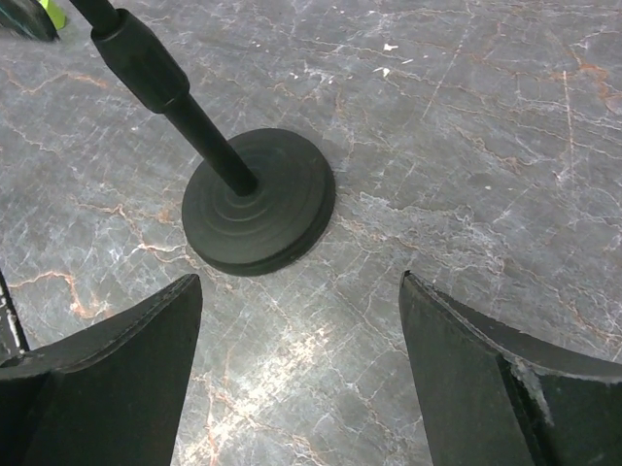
which is deeper the surface at [466, 322] or the surface at [366, 265] the surface at [366, 265]
Based on this photo, what's the distance between the surface at [44, 386] and the surface at [220, 350] in mm? 205mm
Roughly how much farther back than the surface at [509, 34] is the surface at [29, 201] in mm? 74mm
Is the surface at [44, 386] or the surface at [220, 350] the nearer one? the surface at [44, 386]
